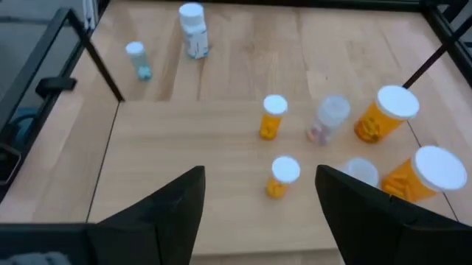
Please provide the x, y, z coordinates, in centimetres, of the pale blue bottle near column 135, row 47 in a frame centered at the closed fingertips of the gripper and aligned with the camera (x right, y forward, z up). (-17.0, 26.0, 15.4)
